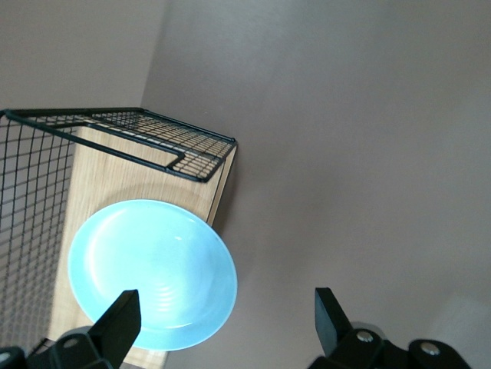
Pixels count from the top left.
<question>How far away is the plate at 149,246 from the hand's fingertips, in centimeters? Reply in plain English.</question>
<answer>The plate at 149,246 sits 18cm from the gripper's fingertips.</answer>
